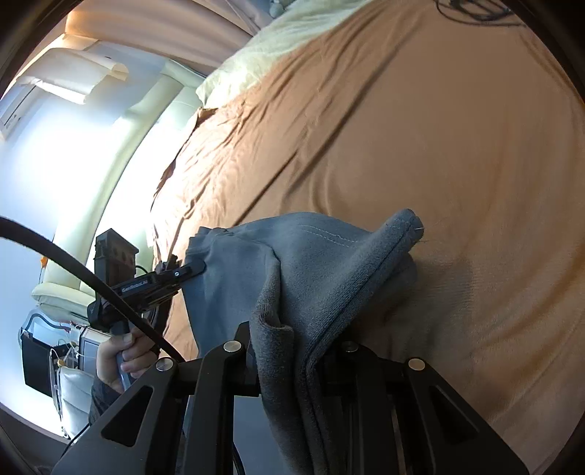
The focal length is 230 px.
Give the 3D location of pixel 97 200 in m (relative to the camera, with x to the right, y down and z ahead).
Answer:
(-1.013, -0.239, 0.873)

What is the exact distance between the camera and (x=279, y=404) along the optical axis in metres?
0.071

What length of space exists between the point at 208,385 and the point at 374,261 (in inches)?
2.95

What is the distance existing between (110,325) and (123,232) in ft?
3.300

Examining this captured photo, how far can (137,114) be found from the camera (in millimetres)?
1029

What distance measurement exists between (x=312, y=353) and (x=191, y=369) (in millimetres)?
47

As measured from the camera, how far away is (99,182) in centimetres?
88.6

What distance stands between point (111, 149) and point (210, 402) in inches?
57.70

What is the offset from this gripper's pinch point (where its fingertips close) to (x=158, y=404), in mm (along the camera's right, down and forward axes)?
(-39, 11, -83)

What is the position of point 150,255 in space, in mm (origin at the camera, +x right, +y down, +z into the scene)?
(-696, 53, 1000)

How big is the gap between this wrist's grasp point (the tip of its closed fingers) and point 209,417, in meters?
0.086

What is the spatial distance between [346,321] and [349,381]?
0.078 feet

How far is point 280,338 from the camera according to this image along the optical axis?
7.7 cm

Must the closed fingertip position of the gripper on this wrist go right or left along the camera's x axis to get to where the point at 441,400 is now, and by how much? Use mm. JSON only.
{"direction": "right", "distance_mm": 51}

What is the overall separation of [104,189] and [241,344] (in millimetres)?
1312

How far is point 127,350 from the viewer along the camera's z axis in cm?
18.0

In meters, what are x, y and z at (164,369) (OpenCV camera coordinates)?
(-0.045, 0.045, 0.064)

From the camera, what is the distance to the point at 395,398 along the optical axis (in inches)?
2.55

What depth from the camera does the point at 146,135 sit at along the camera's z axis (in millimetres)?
1069

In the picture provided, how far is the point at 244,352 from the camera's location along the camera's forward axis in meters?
0.082

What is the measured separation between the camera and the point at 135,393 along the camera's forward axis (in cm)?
5.0
